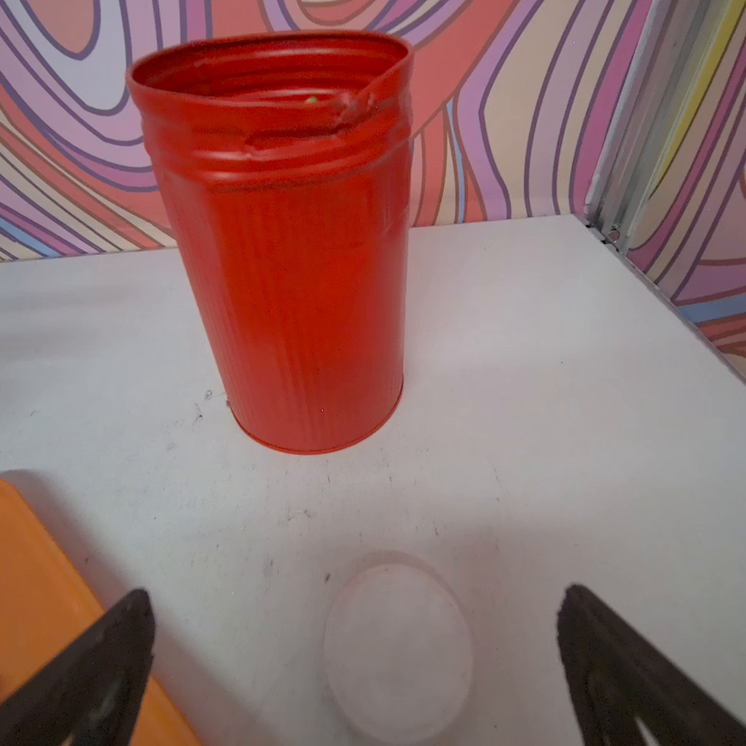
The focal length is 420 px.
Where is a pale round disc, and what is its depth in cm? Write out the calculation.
Location: (397, 651)
Edge pixels: (321, 649), (474, 649)
Size in pixels = 474 - 321 = 153 px
Real size ≈ 5.5 cm
Distance = focal length · real size / size in pixels = 420 · 5.5 / 153 = 15.1 cm
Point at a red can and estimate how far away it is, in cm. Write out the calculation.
Location: (301, 290)
Edge pixels: (177, 243), (407, 243)
Size in pixels = 407 - 177 = 230 px
Real size ≈ 9.2 cm
Distance = focal length · real size / size in pixels = 420 · 9.2 / 230 = 16.8 cm
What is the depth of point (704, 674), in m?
0.152
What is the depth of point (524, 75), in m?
0.355
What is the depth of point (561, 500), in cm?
20.0
